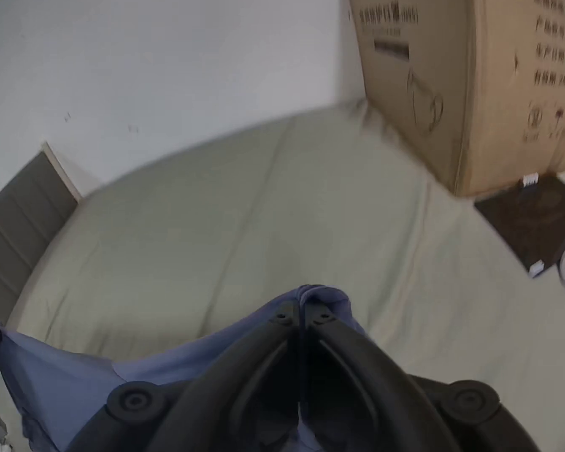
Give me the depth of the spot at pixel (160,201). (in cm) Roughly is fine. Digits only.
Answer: 62
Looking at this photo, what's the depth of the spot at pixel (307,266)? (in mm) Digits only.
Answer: 338
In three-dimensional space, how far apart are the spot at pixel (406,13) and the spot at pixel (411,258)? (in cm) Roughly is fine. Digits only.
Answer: 43
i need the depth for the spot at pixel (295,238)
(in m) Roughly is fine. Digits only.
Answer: 0.38
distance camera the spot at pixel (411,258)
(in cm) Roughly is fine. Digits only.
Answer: 29
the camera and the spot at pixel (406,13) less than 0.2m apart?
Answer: no
